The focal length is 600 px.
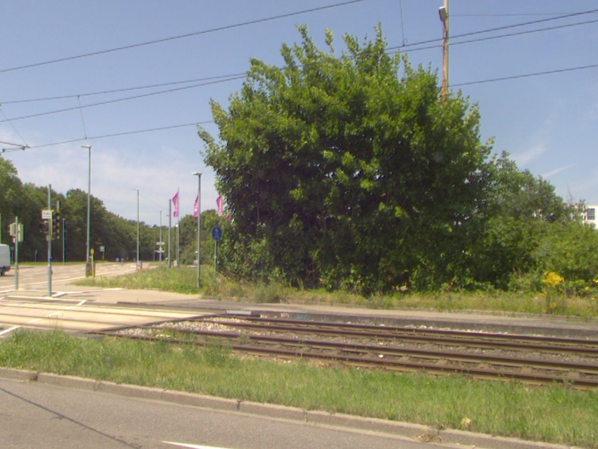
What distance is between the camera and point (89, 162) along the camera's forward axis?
38.2 meters

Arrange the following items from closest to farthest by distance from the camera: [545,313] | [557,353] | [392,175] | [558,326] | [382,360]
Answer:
[382,360] → [557,353] → [558,326] → [545,313] → [392,175]

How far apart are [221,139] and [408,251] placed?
9492mm

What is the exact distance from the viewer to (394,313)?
66.8ft

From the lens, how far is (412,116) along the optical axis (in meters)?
22.1

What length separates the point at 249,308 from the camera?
20.7m

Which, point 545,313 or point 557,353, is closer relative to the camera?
point 557,353

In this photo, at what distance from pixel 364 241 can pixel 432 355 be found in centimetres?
1279

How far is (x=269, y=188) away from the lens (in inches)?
1009

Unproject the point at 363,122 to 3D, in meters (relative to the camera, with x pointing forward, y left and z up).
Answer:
(22.62, -2.29, 3.55)

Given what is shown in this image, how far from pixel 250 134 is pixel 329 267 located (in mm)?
6026

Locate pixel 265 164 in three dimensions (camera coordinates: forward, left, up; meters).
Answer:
(24.02, 1.37, 2.27)

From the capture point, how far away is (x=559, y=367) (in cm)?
1046

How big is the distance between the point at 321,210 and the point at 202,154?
5.80 m

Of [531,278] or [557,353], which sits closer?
[557,353]

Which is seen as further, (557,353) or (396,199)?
(396,199)

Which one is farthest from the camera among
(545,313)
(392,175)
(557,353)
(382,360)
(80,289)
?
(80,289)

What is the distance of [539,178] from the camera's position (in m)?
74.7

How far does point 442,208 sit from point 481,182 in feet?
5.56

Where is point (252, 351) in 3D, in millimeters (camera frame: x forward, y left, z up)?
(11294, 894, -2309)

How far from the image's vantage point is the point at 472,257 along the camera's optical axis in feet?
74.0

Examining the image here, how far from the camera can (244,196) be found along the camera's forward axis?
87.2 feet

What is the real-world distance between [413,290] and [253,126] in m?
8.57
